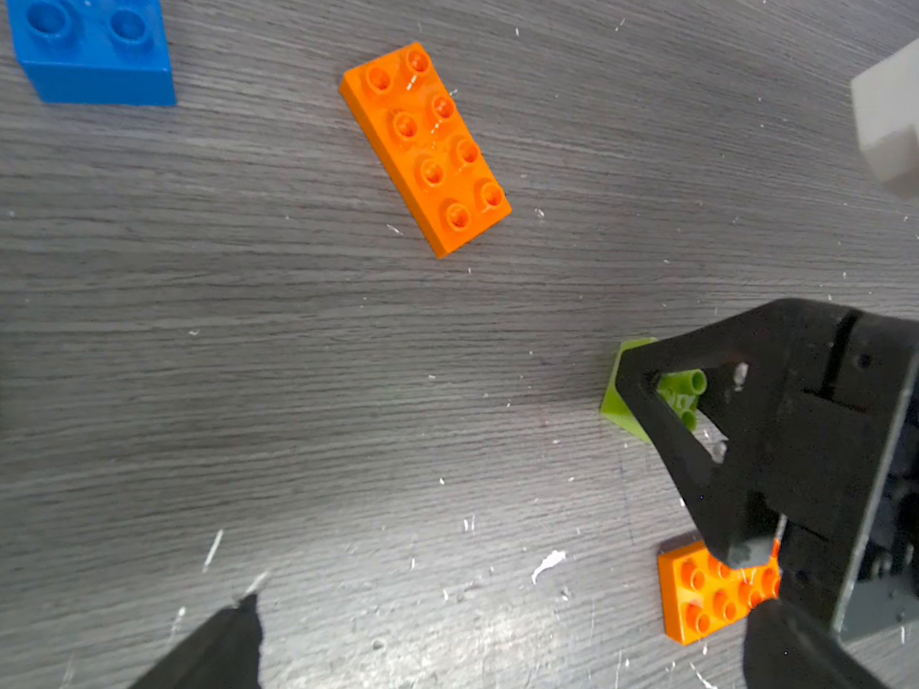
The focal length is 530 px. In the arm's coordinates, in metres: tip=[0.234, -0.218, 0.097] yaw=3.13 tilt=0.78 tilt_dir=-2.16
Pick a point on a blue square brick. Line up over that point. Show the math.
Blue square brick: pixel (87, 12)
Where the gripper would land: (369, 553)
Offset right in the image ≈ -0.083 m
Offset up in the image ≈ 0.131 m
Image right, in the arm's axes = (cos(yaw), sin(yaw)) = (cos(3.13), sin(3.13)) = (-1.000, 0.012)
Image up, in the arm's axes = (-sin(yaw), cos(yaw)) = (-0.012, -1.000)
Move = offset right × image right + offset up × image up = -0.083 × (-1.000, 0.012) + 0.131 × (-0.012, -1.000) = (0.081, -0.132) m
New position = tip + move = (0.234, -0.218) + (0.081, -0.132) = (0.315, -0.350) m
Distance to move = √(0.081² + (-0.132)²) = 0.155 m
Lined up before moving (within 0.02 m)? 0.155 ≥ 0.02, so no
